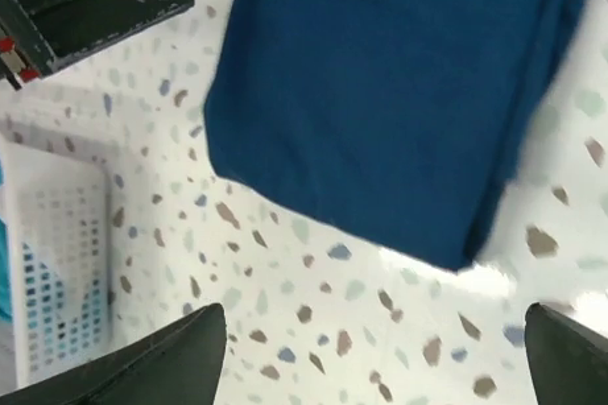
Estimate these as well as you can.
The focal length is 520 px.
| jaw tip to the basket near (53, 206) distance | 414 mm |
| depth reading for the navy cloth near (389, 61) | 303 mm |
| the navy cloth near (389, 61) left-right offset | right 8 mm |
